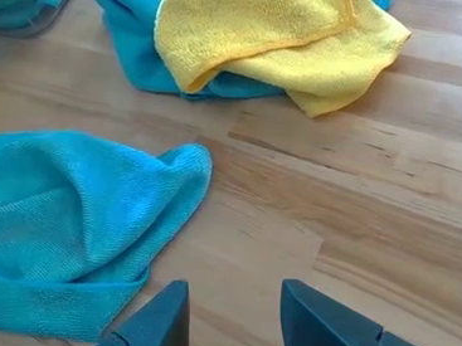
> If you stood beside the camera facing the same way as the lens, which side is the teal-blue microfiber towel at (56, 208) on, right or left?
Left
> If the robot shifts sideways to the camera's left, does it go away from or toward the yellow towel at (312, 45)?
Away from
